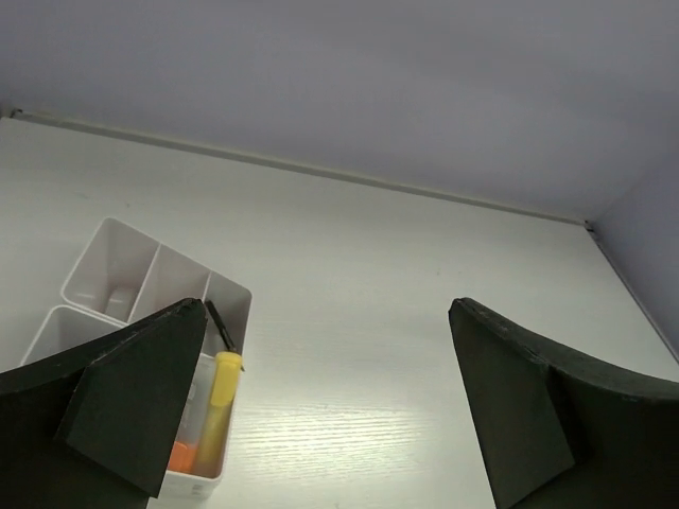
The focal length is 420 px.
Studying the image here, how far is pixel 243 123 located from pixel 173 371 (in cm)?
61.5

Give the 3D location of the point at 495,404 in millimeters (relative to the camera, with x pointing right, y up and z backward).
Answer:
(41, -38, -109)

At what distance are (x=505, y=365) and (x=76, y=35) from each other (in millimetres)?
670

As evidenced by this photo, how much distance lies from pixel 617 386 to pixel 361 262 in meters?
0.552

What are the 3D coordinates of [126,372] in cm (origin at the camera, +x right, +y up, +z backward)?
(-5.1, -2.7, -9.8)

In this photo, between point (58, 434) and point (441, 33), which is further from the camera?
point (441, 33)

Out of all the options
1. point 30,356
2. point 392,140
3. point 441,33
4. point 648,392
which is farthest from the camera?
point 392,140

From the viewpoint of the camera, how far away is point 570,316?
2.330ft

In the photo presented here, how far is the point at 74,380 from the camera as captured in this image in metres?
0.080

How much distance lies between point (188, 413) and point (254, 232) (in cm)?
28.9

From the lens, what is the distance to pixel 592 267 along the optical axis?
837mm

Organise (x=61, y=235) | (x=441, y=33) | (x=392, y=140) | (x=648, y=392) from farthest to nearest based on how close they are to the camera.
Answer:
(x=392, y=140), (x=441, y=33), (x=61, y=235), (x=648, y=392)

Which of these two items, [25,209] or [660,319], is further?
[660,319]

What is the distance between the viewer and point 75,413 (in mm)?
80

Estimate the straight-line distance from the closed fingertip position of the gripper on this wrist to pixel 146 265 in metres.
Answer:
0.306

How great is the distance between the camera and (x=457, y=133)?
29.24 inches

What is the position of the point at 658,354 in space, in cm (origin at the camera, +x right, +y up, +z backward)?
(55.8, -16.6, -72.6)

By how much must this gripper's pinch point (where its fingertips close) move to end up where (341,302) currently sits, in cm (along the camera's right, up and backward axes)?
(0.4, -4.0, -40.8)

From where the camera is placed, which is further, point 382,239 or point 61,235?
point 382,239

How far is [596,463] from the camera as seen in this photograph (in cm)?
6.6

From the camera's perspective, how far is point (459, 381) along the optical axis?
0.544 m

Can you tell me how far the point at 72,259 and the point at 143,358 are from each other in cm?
43.8

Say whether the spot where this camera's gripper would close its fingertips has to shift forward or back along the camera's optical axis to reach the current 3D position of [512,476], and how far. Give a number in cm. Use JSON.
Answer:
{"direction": "back", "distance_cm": 5.1}

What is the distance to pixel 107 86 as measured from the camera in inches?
23.49

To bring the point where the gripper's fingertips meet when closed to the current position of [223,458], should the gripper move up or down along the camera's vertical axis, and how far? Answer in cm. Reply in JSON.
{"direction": "down", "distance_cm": 14.0}

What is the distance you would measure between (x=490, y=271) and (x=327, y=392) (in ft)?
1.271

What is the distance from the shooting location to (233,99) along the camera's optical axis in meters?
0.638
